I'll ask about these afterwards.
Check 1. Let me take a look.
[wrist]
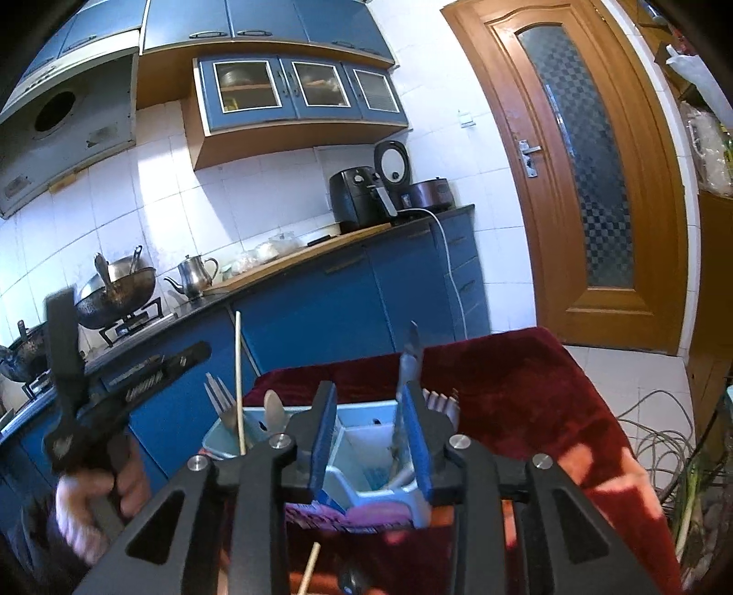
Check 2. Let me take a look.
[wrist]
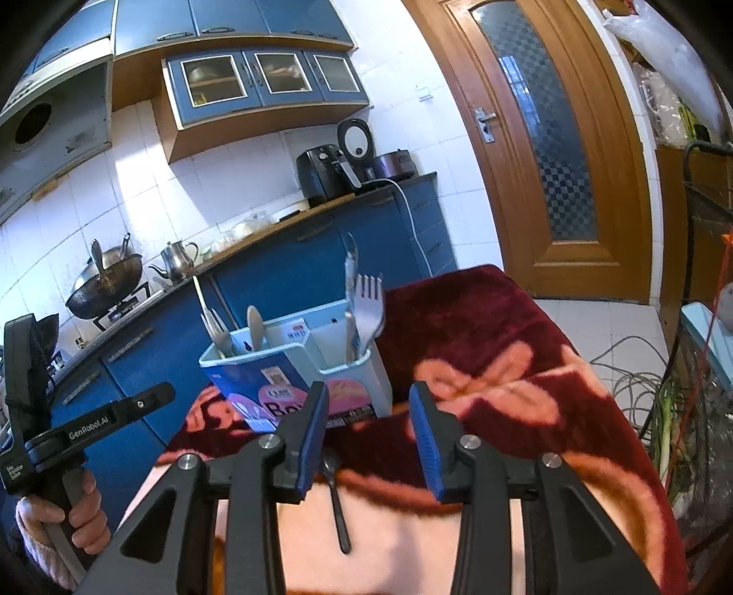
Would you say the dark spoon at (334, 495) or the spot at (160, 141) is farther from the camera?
The spot at (160, 141).
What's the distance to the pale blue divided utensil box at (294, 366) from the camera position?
238mm.
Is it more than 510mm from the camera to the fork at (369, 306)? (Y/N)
N.
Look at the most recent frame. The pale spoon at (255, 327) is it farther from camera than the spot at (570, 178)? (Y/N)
N.
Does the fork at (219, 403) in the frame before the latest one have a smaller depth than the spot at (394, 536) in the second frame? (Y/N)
N.
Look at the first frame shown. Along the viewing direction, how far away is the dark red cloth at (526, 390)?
306mm.
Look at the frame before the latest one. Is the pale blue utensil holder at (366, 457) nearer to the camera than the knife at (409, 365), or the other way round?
The knife.
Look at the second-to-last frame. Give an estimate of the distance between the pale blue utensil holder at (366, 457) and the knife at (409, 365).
106mm.
